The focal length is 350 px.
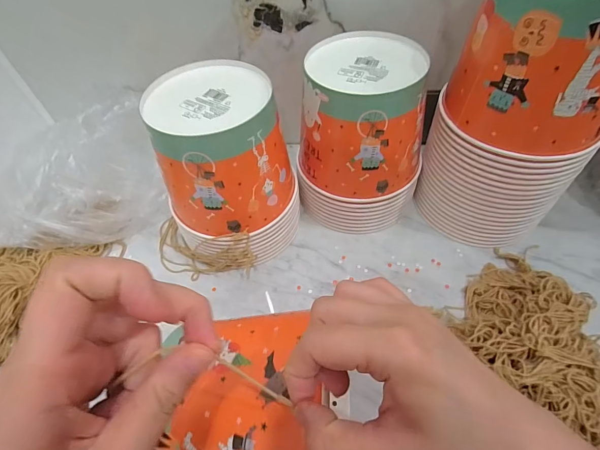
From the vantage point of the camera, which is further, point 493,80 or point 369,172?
point 369,172

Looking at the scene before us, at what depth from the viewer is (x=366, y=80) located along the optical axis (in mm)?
365

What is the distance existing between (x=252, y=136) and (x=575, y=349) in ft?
1.147

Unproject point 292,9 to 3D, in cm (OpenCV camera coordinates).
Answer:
(-0.9, -26.6, 43.2)

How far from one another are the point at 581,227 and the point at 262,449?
505mm

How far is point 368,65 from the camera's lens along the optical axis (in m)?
0.382

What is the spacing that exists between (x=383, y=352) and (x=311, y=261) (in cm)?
29.9

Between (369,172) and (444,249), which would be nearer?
(369,172)

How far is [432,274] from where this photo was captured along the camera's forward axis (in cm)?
43.7

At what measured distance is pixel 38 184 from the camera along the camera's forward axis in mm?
450

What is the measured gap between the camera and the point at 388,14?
0.440 metres

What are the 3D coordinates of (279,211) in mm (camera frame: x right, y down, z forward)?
(-24, -17, 415)

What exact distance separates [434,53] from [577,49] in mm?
217

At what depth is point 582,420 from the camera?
0.992ft

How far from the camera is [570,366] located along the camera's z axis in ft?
1.028

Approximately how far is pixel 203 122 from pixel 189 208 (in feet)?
0.315

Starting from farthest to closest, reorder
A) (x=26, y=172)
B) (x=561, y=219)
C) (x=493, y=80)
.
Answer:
(x=561, y=219) > (x=26, y=172) > (x=493, y=80)

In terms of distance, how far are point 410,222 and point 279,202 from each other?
0.192 metres

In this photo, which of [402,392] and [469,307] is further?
[469,307]

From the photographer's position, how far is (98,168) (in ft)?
1.521

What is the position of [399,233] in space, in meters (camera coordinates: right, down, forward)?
(0.134, 0.012, 0.471)

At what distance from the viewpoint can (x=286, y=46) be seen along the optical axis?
0.465 m

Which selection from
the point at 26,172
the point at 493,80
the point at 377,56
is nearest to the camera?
the point at 493,80
